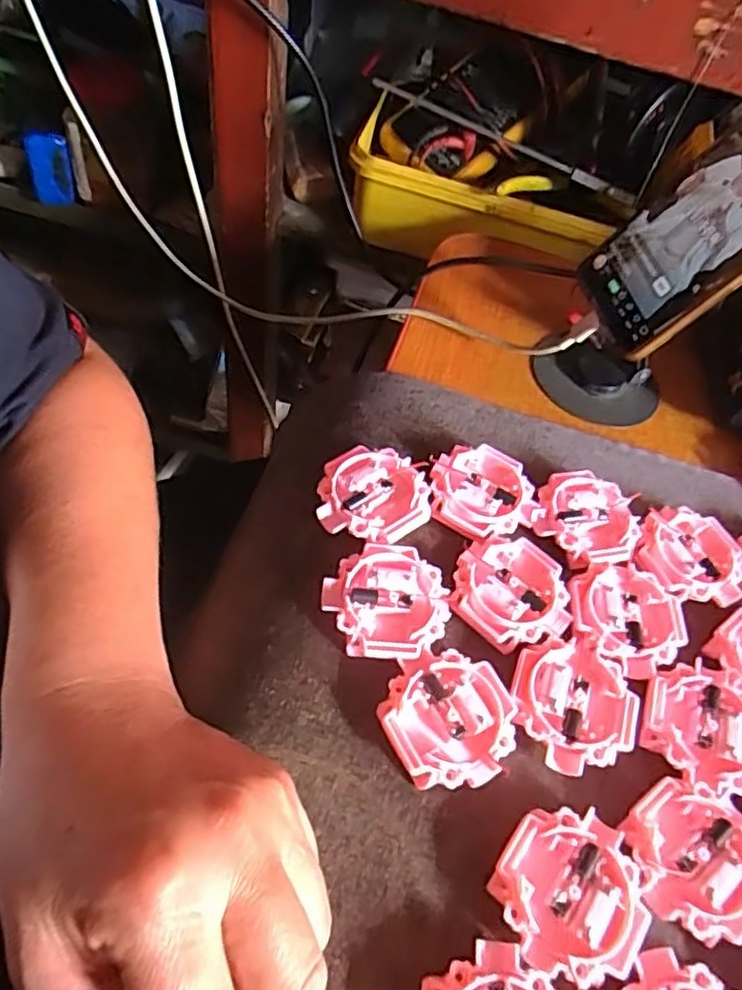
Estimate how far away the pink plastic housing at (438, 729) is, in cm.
26.7
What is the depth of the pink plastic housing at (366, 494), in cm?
32.4
